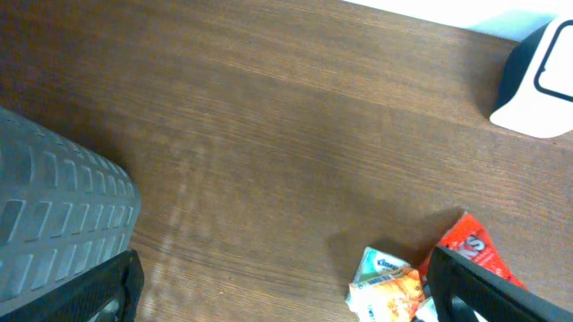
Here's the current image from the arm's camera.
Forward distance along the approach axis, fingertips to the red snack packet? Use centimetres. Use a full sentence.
Moving straight along its axis, the tool tip reaches the level of the red snack packet after 21.0 cm.
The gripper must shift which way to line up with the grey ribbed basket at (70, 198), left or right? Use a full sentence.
The lateral correction needed for the grey ribbed basket is to the left.
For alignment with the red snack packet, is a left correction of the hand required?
No.
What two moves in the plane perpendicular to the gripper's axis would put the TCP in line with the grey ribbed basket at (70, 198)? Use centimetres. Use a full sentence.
The alignment correction needed for the grey ribbed basket at (70, 198) in the end effector's frame is 16.7 cm left and 5.1 cm down.
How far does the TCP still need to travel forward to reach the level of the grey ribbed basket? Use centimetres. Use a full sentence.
The forward distance from the fingertips along the gripper's pointing direction to the grey ribbed basket is 11.6 cm.
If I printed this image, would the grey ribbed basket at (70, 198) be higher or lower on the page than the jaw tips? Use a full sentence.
The grey ribbed basket at (70, 198) is higher in the image.
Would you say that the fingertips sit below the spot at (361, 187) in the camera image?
Yes.
